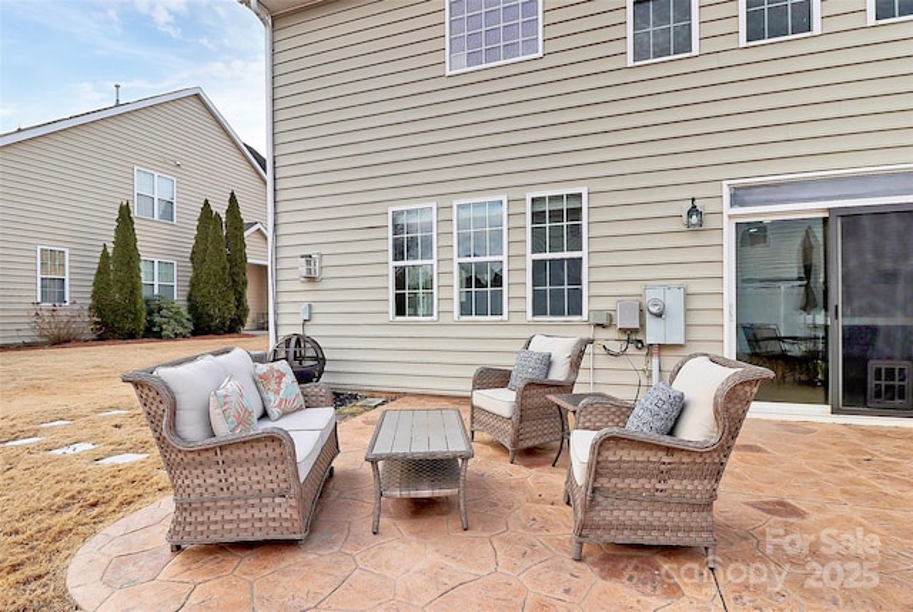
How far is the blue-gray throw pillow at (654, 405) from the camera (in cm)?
226.0
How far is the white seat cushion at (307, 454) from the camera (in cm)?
252.1
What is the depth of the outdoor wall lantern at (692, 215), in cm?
469.5
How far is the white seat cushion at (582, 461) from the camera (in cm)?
235.9
